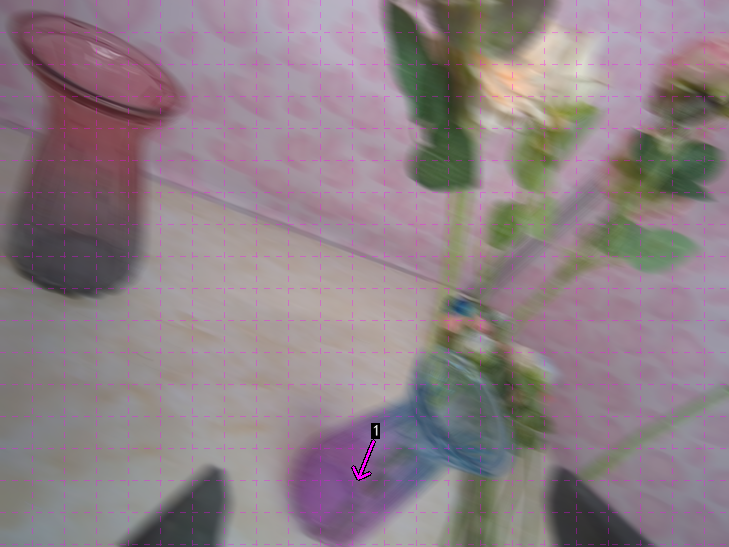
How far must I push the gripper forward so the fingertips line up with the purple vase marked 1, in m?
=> ~0.146 m
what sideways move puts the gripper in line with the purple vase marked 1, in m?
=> left: 0.021 m
